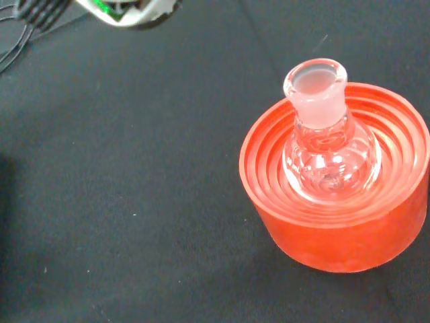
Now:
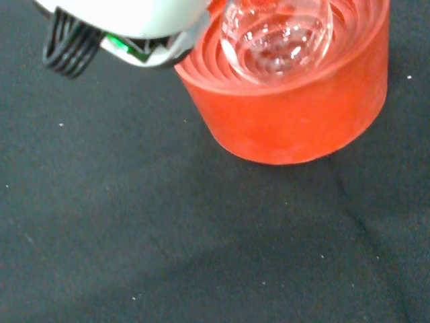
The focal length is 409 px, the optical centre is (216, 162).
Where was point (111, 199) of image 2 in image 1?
[183, 292]
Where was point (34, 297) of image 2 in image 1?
out of view
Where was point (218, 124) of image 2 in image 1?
[281, 238]
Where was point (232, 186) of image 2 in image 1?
[292, 288]
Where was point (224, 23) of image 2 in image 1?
[289, 158]
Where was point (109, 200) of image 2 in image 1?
[181, 292]
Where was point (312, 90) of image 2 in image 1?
[368, 227]
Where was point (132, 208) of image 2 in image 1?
[202, 302]
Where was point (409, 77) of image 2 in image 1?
out of view
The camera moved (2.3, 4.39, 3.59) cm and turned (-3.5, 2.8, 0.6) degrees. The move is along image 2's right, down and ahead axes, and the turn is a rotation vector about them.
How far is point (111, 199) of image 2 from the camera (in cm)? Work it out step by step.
Same point in image 1: (183, 292)
Lens distortion: small
Corrected for the turn = (183, 292) rotated by (3.5, -2.8, -0.6) degrees = (165, 266)
Shift in y = 266 − 199 = 67 px
Pixels from centre = 266 − 162 = 104 px
Depth = (focal length × move down − pixels from centre × move ahead) / shift = (409 × 4.39 − 104 × 3.59) / 67 = (1795.51 − 373.36) / 67 = 1422.15 / 67 = 21.2 cm
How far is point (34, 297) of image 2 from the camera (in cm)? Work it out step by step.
Same point in image 1: out of view, so can't triangulate
Depth ≈ 19.9 cm
